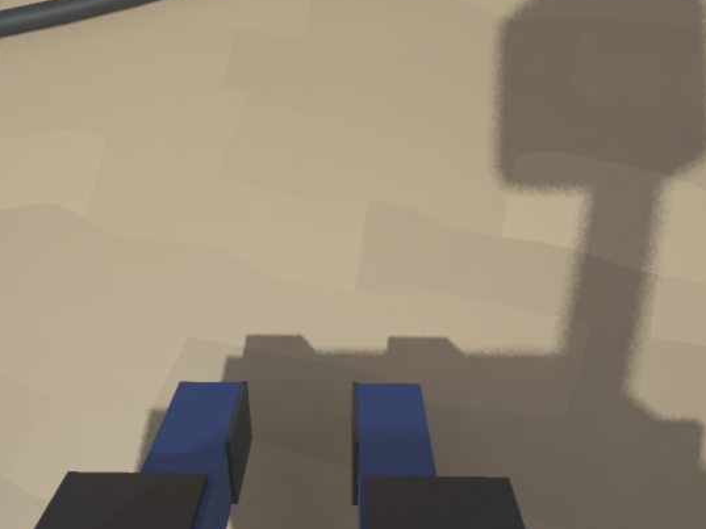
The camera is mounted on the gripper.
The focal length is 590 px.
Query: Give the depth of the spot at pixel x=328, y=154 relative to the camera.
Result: 160 mm.
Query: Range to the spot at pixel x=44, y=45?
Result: 170 mm.
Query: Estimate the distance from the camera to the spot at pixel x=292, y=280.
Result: 151 mm.
